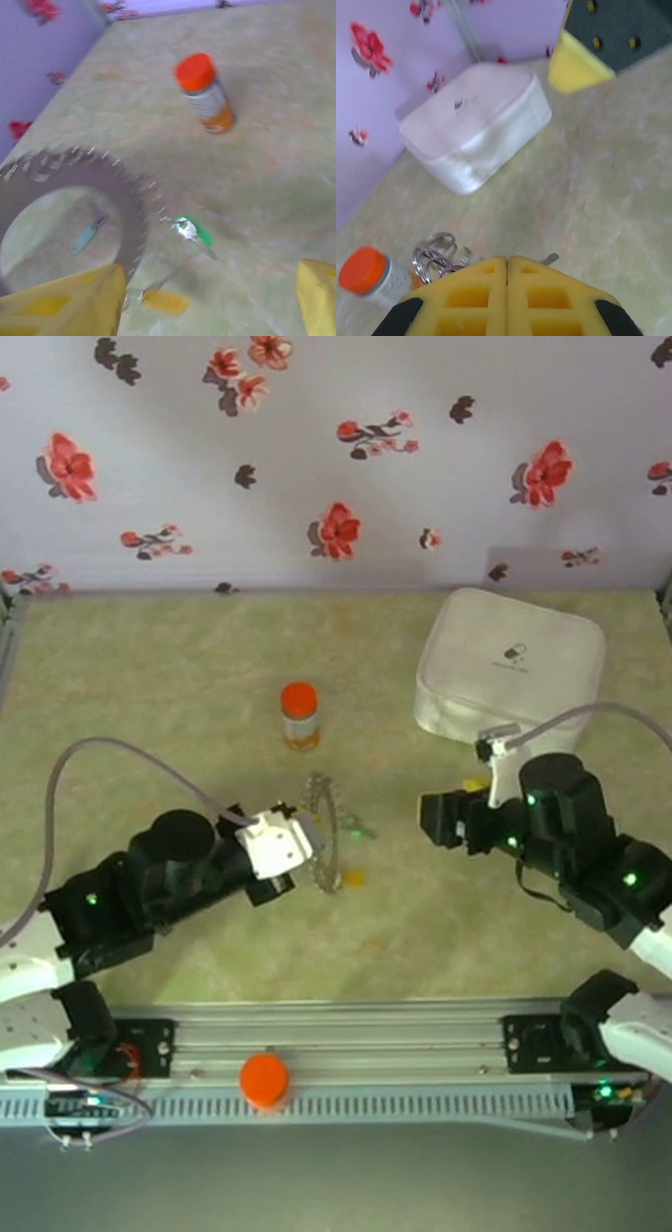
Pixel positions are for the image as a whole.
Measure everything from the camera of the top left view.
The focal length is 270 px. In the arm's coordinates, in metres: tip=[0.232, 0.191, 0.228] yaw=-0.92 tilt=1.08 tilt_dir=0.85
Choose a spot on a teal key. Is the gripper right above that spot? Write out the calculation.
Teal key: at (85, 238)
Spot straight below the gripper: (290, 325)
Gap right in the image ≈ -0.274 m
Gap up in the image ≈ 0.123 m
Image right, in the arm's axes = (cos(yaw), sin(yaw)) = (cos(-0.92), sin(-0.92)) = (0.606, -0.796)
Image up, in the arm's axes = (-sin(yaw), cos(yaw)) = (0.796, 0.606)
Move = gap right × image right + gap up × image up = -0.274 × (0.606, -0.796) + 0.123 × (0.796, 0.606) = (-0.068, 0.293) m
New position = tip + move = (0.232, 0.191) + (-0.068, 0.293) = (0.164, 0.484) m
Length of the move = √((-0.068)² + 0.293²) = 0.301 m
Lined up (within 0.02 m)? 0.301 ≥ 0.02, so no
